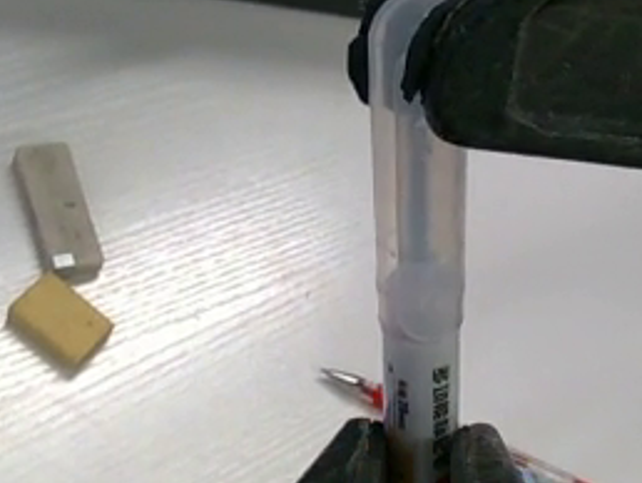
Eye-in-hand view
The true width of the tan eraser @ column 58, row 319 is 32 millimeters.
